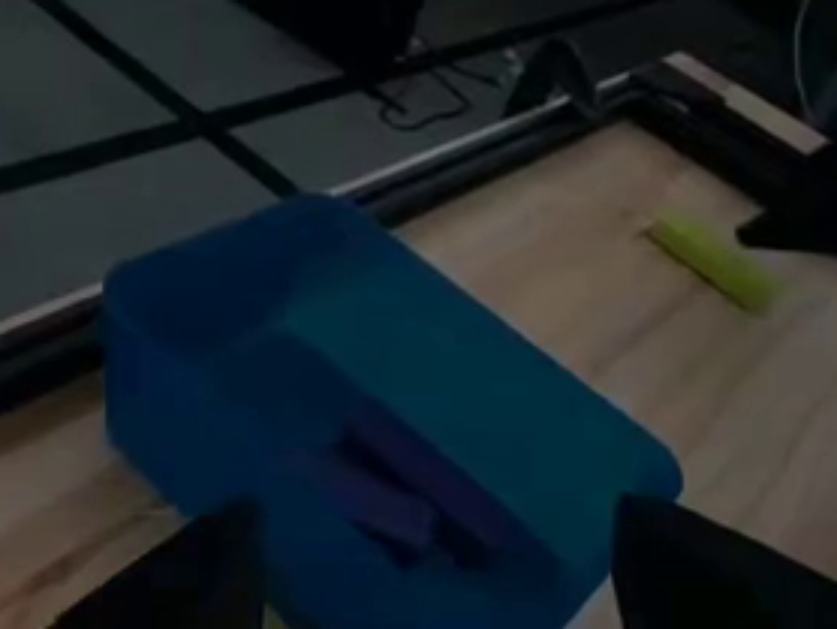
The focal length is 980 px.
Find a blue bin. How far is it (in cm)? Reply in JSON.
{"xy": [281, 359], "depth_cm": 41.6}
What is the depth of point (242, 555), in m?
0.09
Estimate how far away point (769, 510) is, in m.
0.45
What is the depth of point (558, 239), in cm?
56.3
